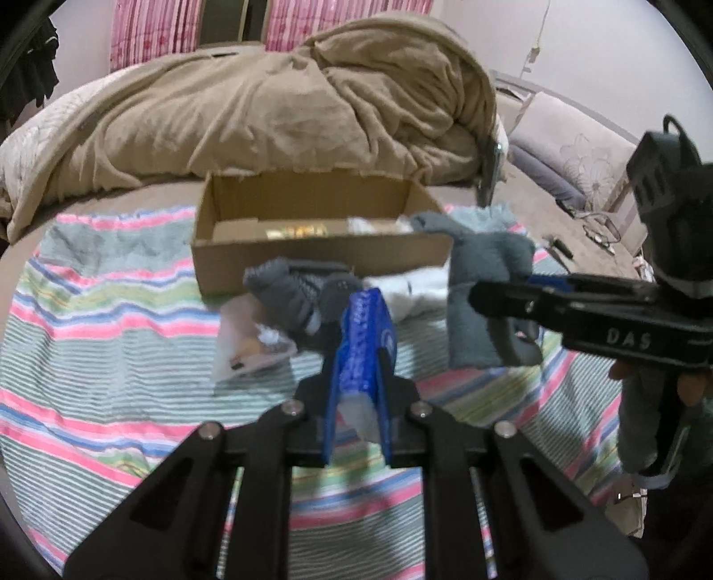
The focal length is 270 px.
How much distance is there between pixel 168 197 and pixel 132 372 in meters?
0.328

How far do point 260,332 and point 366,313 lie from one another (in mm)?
74

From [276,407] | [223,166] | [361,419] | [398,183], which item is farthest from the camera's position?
[223,166]

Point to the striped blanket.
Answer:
[112,339]

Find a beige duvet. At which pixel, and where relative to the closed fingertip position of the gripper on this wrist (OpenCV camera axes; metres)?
[290, 112], offset (-0.112, -0.343, 0.265)

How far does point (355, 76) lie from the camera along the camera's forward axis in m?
0.431

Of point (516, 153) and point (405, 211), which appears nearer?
point (405, 211)

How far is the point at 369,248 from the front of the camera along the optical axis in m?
0.235

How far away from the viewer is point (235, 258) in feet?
0.658

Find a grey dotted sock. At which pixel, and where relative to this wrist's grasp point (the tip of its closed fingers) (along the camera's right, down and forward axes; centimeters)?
(299, 295), offset (-3.6, -3.1, 4.7)

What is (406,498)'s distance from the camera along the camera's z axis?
165 millimetres

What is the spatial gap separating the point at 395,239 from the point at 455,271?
0.285 feet

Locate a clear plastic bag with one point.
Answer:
[250, 353]

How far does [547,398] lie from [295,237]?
1.012ft

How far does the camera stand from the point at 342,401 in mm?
103

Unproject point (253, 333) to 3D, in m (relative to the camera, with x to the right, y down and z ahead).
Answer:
(-0.070, 0.031, 0.178)

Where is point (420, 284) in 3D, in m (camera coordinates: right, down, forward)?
(0.060, -0.004, 0.243)

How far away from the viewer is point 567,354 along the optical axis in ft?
0.841

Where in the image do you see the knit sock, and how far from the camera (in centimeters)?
[481,277], 15.1 centimeters

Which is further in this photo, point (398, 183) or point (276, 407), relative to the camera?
point (398, 183)

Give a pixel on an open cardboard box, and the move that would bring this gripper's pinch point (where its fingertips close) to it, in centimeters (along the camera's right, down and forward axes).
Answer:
[312, 247], offset (-3.4, -6.8, 8.5)

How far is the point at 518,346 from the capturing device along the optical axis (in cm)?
14.8

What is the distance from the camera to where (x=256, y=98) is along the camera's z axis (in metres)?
0.373
